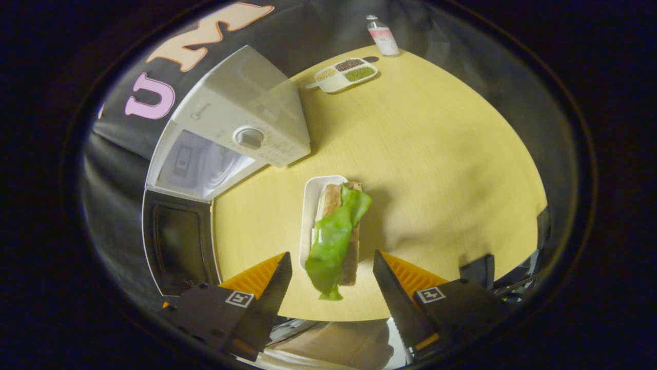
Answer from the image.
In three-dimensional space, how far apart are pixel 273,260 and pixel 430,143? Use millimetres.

277 mm

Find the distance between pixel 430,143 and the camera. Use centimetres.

21.8 cm

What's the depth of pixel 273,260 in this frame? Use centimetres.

12.4 cm

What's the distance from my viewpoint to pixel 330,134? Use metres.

0.304 m

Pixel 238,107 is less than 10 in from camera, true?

Yep

